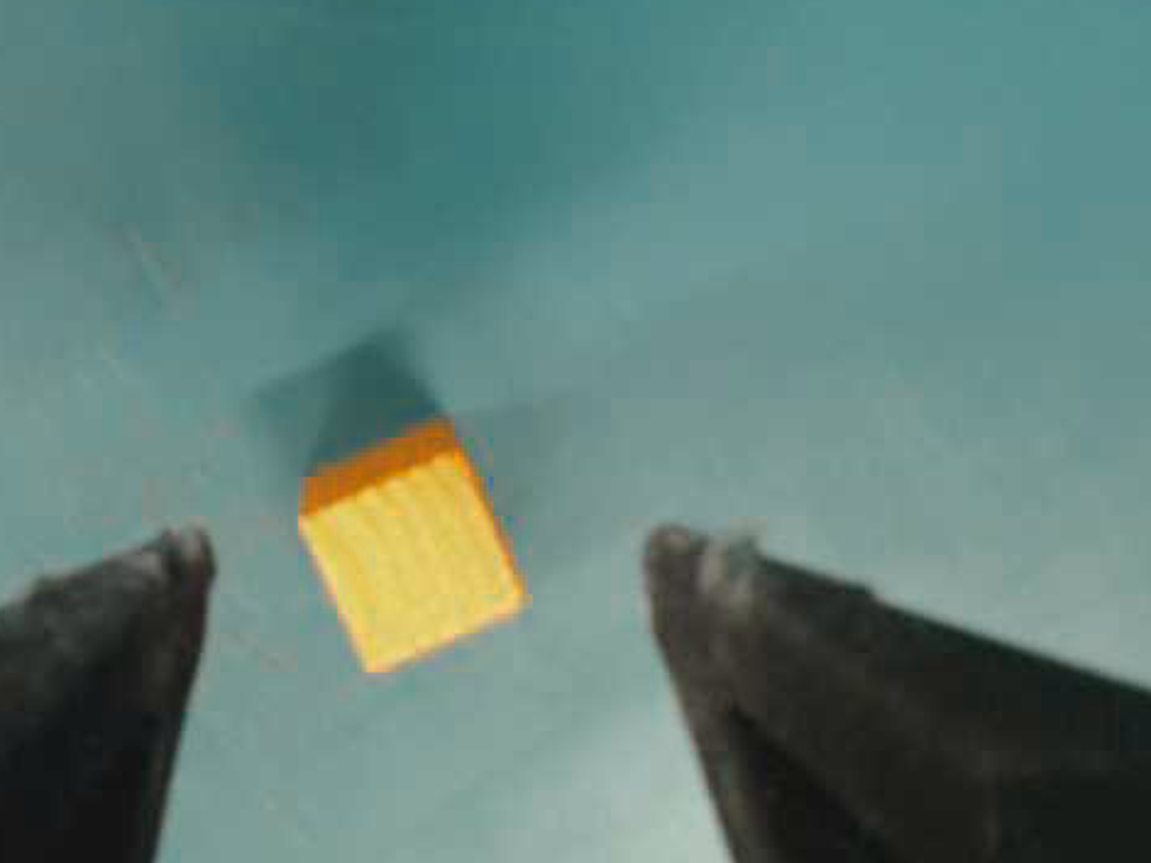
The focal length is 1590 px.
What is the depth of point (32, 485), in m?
0.25
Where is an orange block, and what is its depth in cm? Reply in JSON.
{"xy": [401, 531], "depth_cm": 22.5}
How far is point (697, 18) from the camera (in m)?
0.23
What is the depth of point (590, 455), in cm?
24.6
